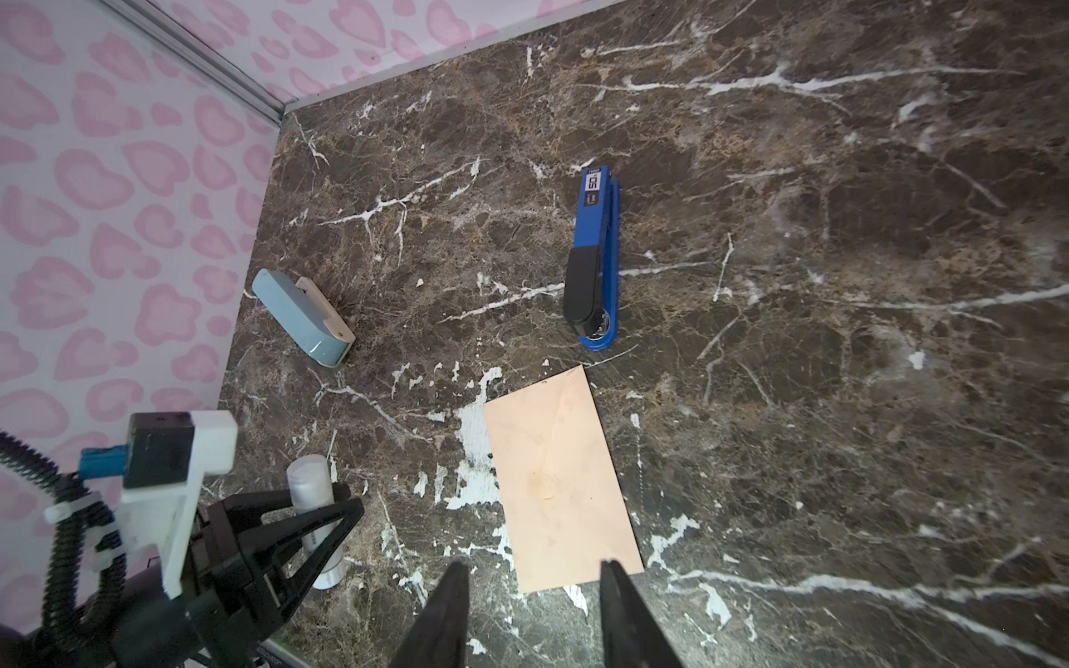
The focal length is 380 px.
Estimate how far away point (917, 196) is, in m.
0.263
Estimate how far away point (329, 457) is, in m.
0.458
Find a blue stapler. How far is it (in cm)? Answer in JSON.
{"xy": [593, 271], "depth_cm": 29.3}
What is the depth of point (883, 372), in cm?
25.4
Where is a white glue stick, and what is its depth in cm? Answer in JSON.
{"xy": [309, 491], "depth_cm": 27.0}
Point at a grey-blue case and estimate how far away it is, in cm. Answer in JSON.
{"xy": [304, 318], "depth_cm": 44.1}
